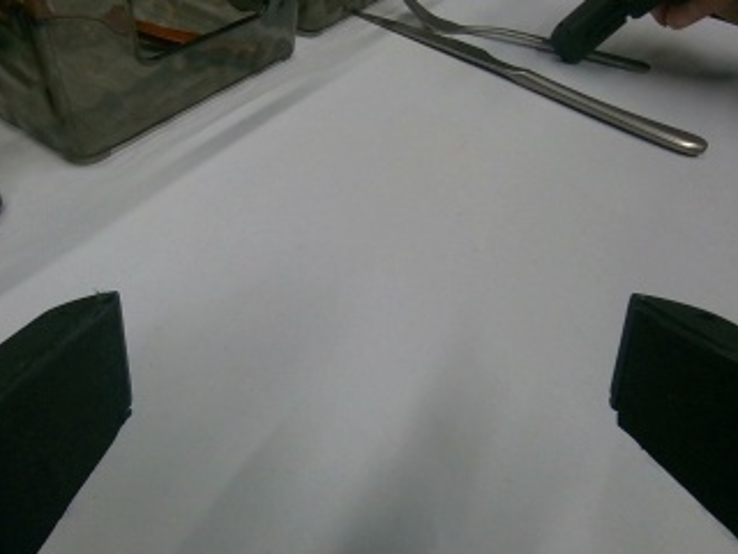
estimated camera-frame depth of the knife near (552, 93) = 30.4 cm
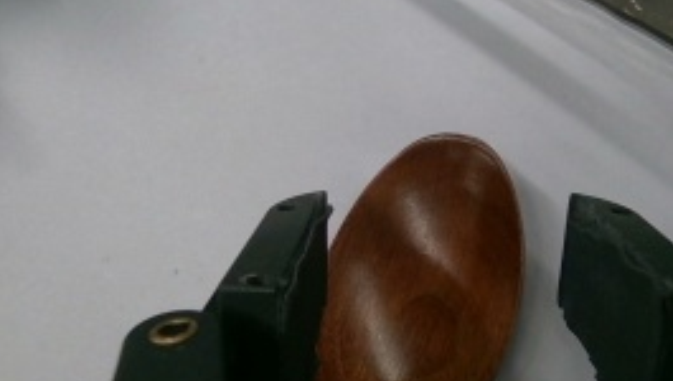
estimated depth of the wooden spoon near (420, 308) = 10.6 cm
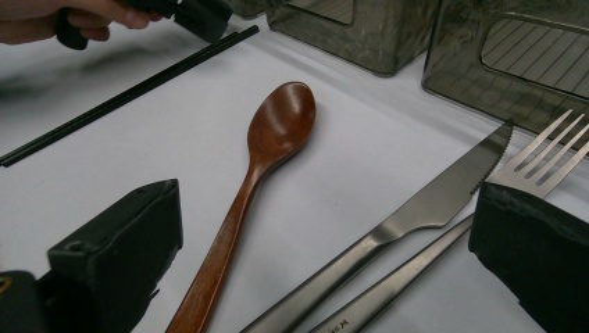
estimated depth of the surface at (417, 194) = 15.7 cm
